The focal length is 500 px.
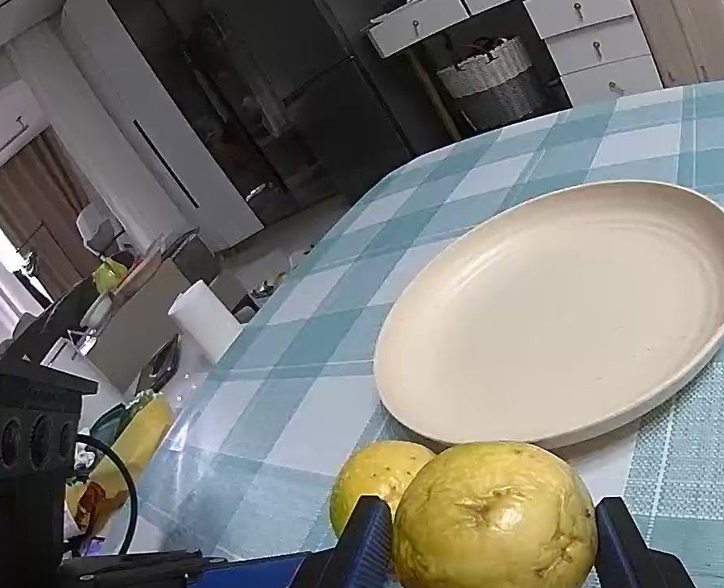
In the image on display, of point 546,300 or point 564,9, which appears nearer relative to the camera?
point 546,300

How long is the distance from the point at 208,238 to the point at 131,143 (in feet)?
3.106

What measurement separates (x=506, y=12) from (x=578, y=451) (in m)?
2.025

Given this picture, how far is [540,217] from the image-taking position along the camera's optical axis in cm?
30.0

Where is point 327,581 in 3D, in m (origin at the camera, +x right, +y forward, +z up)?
(-0.008, 0.076, -0.049)

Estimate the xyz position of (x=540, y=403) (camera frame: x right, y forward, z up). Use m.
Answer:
(0.076, 0.199, -0.046)

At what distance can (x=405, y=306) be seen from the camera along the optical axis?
0.293 metres

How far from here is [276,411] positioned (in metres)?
0.343

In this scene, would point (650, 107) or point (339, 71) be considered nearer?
point (650, 107)

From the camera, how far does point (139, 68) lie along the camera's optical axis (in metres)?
2.629

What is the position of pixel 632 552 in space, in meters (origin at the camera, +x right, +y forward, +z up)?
(0.047, 0.070, -0.046)

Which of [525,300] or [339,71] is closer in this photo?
[525,300]

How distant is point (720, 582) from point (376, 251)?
39.7 centimetres

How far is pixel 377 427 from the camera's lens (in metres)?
0.259

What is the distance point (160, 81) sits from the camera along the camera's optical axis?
8.730 ft

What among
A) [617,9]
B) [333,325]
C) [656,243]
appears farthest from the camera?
[617,9]

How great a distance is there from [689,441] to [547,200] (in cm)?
19.2

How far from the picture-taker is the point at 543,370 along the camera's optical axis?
0.701 ft

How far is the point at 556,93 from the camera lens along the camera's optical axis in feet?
5.447

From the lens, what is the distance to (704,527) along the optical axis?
114mm

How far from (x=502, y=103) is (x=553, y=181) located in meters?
1.499

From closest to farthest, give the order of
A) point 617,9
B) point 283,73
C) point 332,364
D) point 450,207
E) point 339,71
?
1. point 332,364
2. point 450,207
3. point 617,9
4. point 339,71
5. point 283,73

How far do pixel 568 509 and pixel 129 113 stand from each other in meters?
3.578
